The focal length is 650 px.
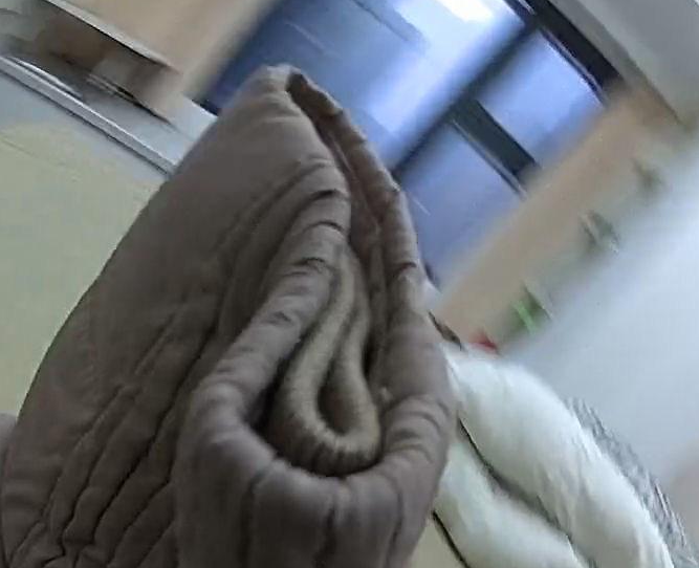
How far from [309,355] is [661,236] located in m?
2.497

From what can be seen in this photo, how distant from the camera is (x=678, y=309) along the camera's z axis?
229.0cm

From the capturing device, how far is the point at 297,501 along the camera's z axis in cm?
6.3

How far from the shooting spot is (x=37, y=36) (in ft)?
7.041

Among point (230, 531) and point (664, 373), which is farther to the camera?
point (664, 373)

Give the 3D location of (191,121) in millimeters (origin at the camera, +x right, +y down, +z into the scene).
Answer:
(-671, -755, 2763)

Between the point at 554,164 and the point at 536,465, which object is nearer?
the point at 536,465

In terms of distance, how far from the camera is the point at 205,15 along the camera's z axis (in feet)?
8.534

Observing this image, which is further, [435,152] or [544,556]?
[435,152]

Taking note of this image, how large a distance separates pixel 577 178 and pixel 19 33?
240.3 centimetres

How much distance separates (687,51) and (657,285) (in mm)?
997

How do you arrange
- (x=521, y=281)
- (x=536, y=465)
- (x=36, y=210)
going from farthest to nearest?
(x=521, y=281) > (x=536, y=465) > (x=36, y=210)

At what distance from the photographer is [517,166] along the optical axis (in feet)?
10.006

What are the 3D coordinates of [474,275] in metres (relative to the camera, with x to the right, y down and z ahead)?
(0.568, -0.057, 2.905)

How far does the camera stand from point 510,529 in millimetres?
907

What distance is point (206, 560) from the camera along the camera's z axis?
0.221ft

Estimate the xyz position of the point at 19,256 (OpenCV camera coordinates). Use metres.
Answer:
(-0.331, -0.042, 0.594)

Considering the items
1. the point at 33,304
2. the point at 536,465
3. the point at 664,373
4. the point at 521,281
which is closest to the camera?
the point at 33,304

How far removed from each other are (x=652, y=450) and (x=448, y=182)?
156.2 centimetres

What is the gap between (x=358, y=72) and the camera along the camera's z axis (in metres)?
2.915

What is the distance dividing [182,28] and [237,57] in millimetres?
323

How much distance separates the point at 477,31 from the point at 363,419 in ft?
10.374

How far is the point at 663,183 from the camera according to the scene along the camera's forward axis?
98.54 inches
